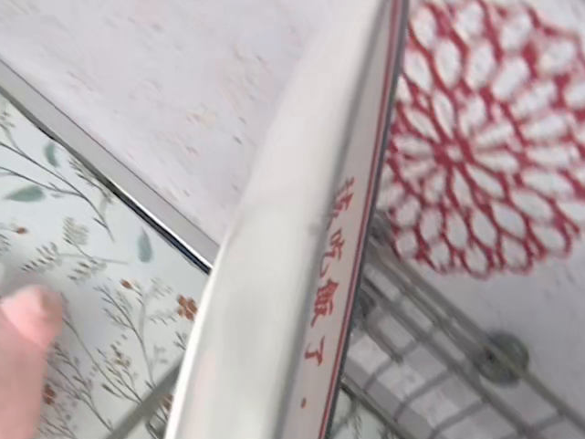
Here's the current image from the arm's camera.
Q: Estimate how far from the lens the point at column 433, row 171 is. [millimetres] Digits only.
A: 422
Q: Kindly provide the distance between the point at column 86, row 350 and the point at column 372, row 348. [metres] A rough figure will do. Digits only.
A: 0.22
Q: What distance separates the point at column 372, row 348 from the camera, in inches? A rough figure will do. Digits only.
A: 19
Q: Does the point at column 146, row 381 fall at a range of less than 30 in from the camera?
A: yes
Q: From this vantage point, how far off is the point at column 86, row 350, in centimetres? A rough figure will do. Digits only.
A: 40
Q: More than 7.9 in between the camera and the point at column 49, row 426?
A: yes
